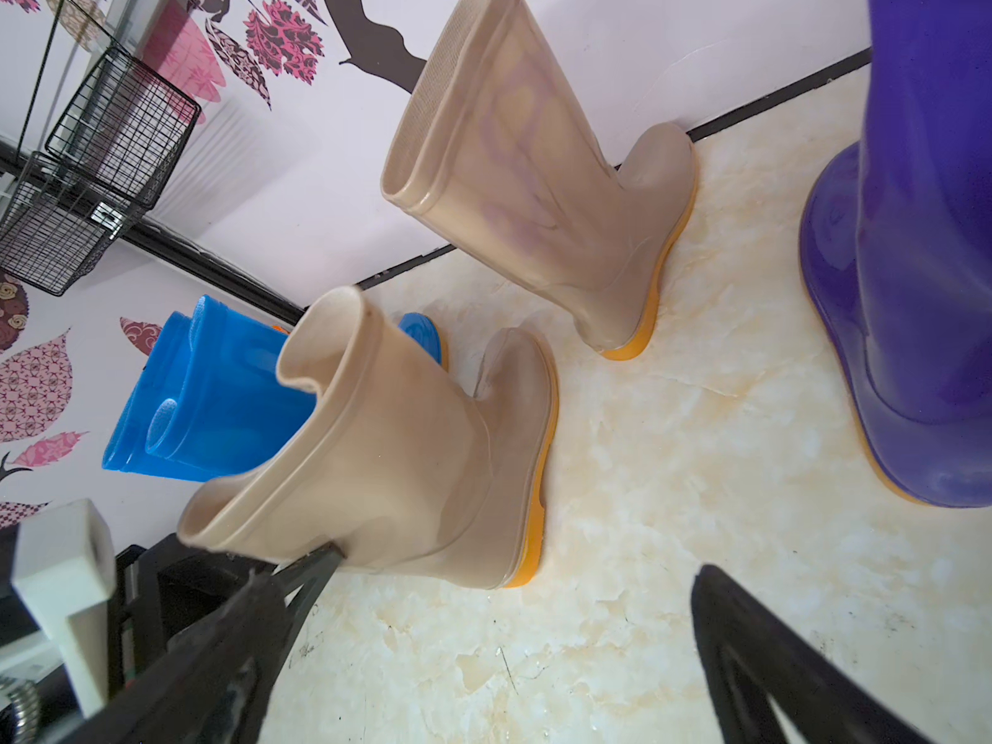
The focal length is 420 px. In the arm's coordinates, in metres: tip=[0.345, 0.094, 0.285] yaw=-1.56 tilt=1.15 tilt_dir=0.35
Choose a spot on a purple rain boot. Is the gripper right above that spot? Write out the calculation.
Purple rain boot: pixel (951, 218)
Going straight down, the gripper lands at: (733, 633)
Gap right in the picture ≈ 0.131 m
Gap up in the picture ≈ 0.103 m
Picture right, in the arm's axes = (cos(yaw), sin(yaw)) = (cos(-1.56), sin(-1.56)) = (0.011, -1.000)
Picture up, in the arm's axes = (-sin(yaw), cos(yaw)) = (1.000, 0.011)
Move = gap right * picture right + gap up * picture up = 0.131 * (0.011, -1.000) + 0.103 * (1.000, 0.011) = (0.104, -0.130) m
Target = tip + move = (0.345, 0.094) + (0.104, -0.130) = (0.449, -0.036) m
Distance to move = sqrt(0.104^2 + (-0.130)^2) = 0.166 m
Lined up (within 0.02 m)? 0.166 >= 0.02, so no
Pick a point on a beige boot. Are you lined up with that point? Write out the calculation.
Beige boot: pixel (405, 476)
Going straight down, the gripper lands at: (733, 633)
Gap right in the picture ≈ -0.119 m
Gap up in the picture ≈ 0.068 m
Picture right, in the arm's axes = (cos(yaw), sin(yaw)) = (cos(-1.56), sin(-1.56)) = (0.011, -1.000)
Picture up, in the arm's axes = (-sin(yaw), cos(yaw)) = (1.000, 0.011)
Move = gap right * picture right + gap up * picture up = -0.119 * (0.011, -1.000) + 0.068 * (1.000, 0.011) = (0.067, 0.120) m
Target = tip + move = (0.345, 0.094) + (0.067, 0.120) = (0.412, 0.214) m
Distance to move = sqrt(0.067^2 + 0.120^2) = 0.137 m
Lined up (within 0.02 m)? 0.137 >= 0.02, so no
